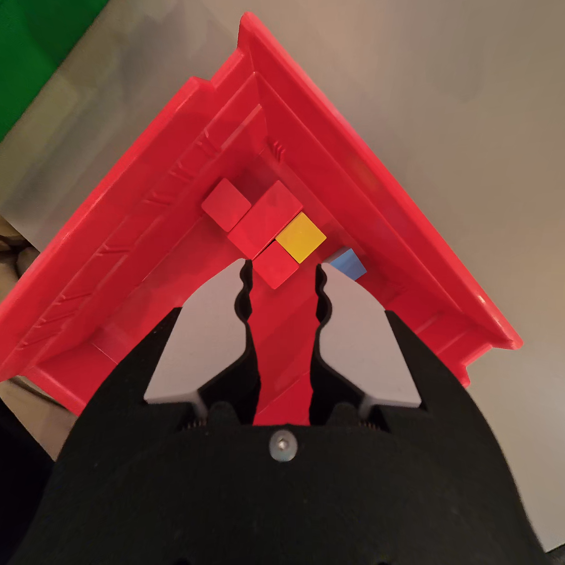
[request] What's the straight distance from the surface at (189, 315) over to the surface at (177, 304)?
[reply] ~16.3 cm
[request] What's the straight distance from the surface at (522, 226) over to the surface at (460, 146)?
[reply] ~9.4 cm
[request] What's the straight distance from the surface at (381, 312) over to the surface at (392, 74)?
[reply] ~21.3 cm
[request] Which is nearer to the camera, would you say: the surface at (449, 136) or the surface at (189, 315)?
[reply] the surface at (189, 315)
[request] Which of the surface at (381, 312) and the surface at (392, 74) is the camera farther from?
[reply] the surface at (392, 74)
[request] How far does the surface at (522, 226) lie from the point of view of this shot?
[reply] ~21.6 cm
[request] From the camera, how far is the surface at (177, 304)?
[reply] ~23.4 cm
